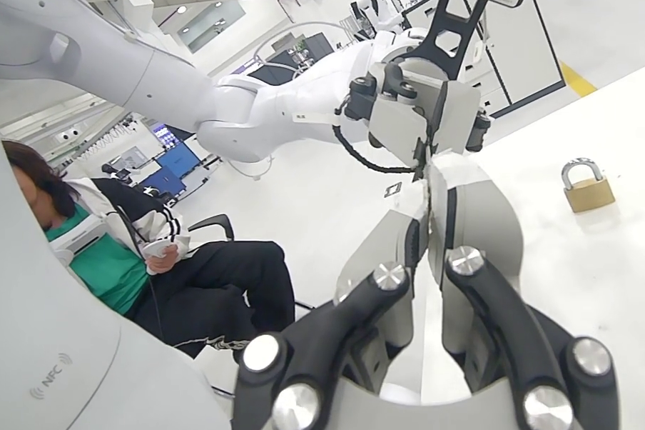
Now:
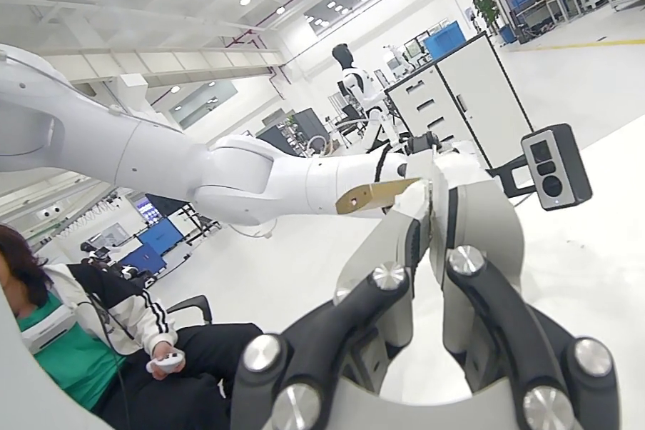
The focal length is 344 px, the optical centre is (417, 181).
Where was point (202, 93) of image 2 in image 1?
[209, 14]
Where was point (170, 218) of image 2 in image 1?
[186, 143]
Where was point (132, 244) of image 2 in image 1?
[151, 167]
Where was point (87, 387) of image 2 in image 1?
[120, 294]
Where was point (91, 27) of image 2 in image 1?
out of view
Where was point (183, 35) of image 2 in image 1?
out of view
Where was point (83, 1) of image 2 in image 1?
out of view
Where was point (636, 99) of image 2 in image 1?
out of view
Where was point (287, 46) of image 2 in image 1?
out of view
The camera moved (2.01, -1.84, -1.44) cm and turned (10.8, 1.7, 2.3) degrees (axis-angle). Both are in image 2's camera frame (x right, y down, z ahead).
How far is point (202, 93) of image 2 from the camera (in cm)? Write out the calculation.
In image 1: (209, 14)
Lens distortion: too large to triangulate
Depth by eye ≈ 534.3 cm
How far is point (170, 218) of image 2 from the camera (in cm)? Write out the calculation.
In image 1: (186, 143)
Lens distortion: too large to triangulate
Depth by eye ≈ 446.6 cm
